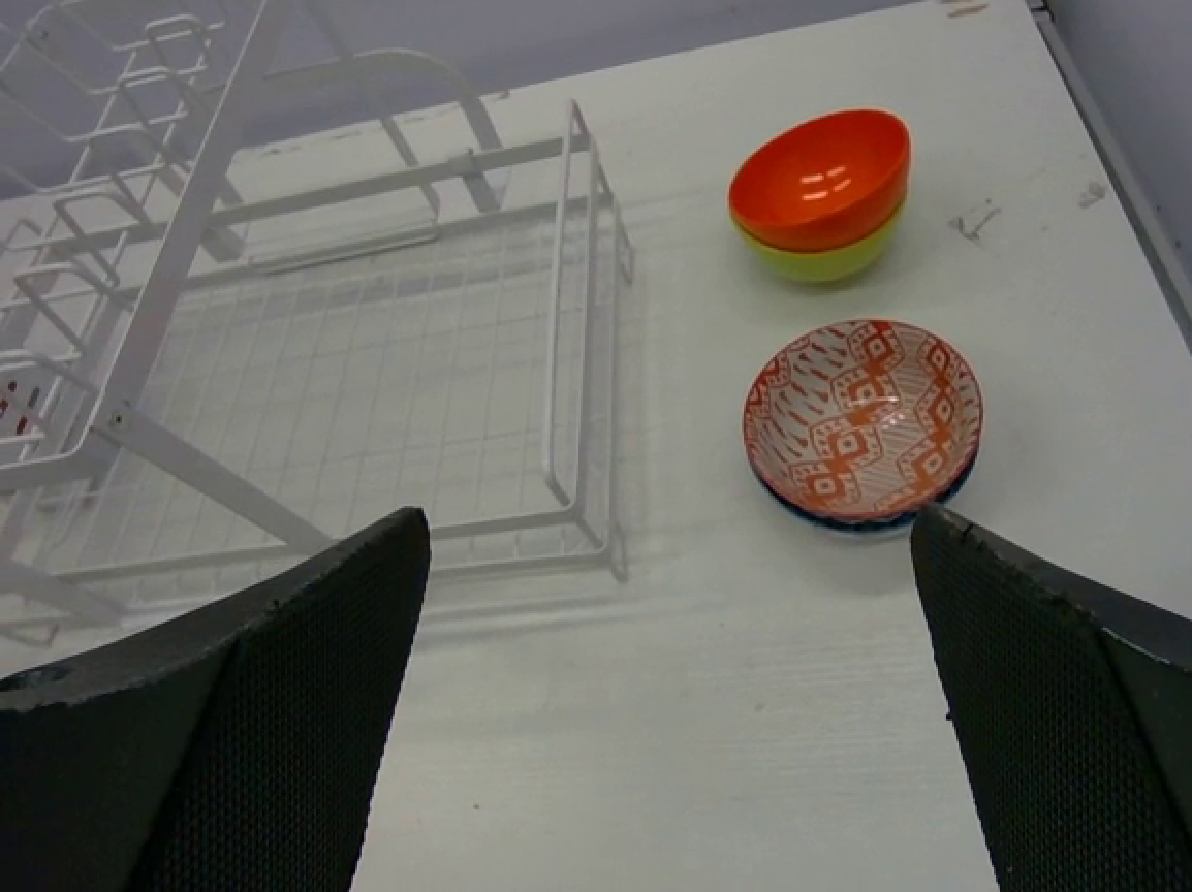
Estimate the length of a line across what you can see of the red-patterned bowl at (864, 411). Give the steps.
True size ≈ 11.7 cm
Opposite edges: (744, 421), (982, 421)
Size in the image = 982 - 744 = 238 px
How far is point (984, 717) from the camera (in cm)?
11.7
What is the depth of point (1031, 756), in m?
0.101
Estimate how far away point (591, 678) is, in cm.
43.3
